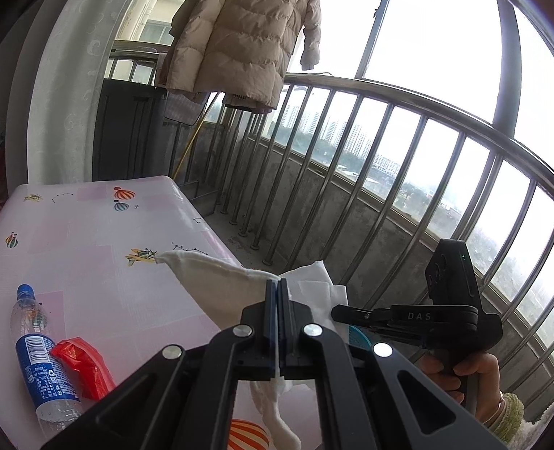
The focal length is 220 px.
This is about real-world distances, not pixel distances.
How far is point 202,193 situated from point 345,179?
103.0 cm

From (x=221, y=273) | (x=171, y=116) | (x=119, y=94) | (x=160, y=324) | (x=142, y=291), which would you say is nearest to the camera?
(x=221, y=273)

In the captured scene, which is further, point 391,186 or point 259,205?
point 259,205

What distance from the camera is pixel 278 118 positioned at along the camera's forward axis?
1.147 metres

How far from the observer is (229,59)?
67.4cm

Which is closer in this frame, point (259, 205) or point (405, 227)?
point (405, 227)

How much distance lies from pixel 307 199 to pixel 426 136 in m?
0.652

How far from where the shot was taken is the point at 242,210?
4.936 ft

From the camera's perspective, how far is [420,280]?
29.50 inches

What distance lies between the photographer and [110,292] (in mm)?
248

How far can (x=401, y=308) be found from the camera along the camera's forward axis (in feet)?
0.585

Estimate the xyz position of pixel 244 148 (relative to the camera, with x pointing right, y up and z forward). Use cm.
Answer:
(-22.2, 52.6, 146.3)

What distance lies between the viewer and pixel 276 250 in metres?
1.294

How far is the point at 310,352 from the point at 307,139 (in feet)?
3.602

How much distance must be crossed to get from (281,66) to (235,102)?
0.890 ft

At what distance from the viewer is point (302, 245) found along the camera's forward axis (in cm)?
115.4

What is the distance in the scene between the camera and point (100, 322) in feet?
0.663

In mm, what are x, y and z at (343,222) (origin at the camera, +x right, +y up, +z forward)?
(283, 14, 920)

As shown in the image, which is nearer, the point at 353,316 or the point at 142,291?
the point at 353,316

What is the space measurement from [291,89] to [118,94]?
888mm

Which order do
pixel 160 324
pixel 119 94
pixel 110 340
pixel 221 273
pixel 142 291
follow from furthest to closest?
pixel 119 94 > pixel 142 291 > pixel 160 324 > pixel 110 340 > pixel 221 273

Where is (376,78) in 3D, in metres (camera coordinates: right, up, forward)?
(0.541, 0.801, 0.934)

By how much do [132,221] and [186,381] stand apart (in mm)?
467
